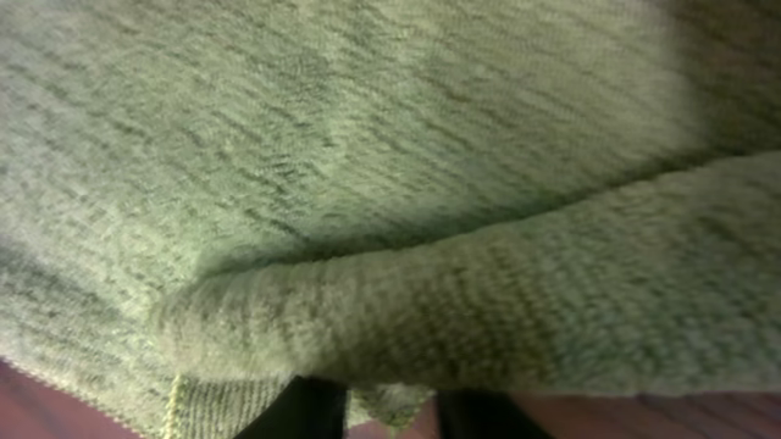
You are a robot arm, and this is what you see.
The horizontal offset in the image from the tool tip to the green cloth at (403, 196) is 0.4 centimeters to the right.
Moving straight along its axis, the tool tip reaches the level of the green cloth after 1.4 centimeters.
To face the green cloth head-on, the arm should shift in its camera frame up.
